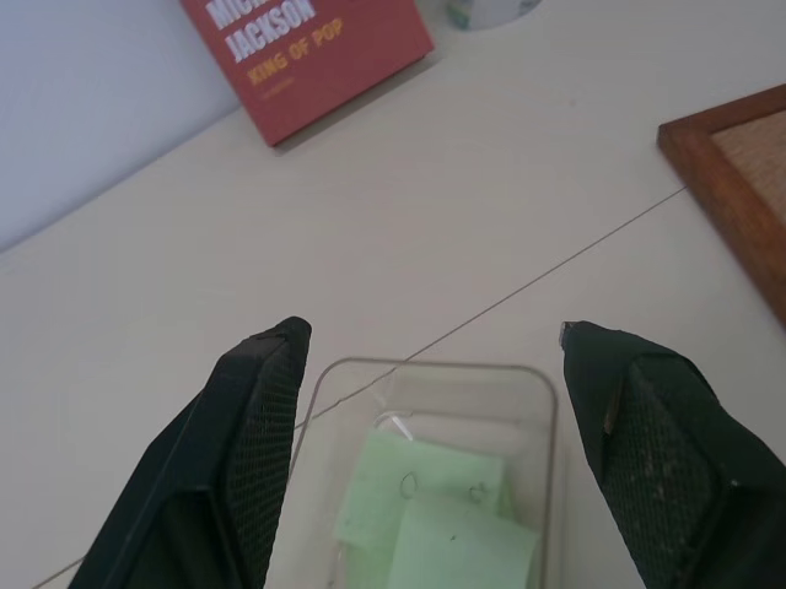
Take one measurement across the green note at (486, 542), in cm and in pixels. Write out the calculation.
True size ≈ 5.4 cm
Opposite edges: (397, 542), (536, 542)
Apparent size = 536 - 397 = 139 px
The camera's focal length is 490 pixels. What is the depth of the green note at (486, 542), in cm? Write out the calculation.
Depth = focal length · true size / apparent size = 490 · 5.4 / 139 = 19.0 cm
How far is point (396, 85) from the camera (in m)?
0.424
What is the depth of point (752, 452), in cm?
5.8
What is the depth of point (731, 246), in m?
0.221
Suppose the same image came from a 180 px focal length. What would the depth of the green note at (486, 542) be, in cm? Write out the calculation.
Depth = focal length · true size / apparent size = 180 · 5.4 / 139 = 7.0 cm
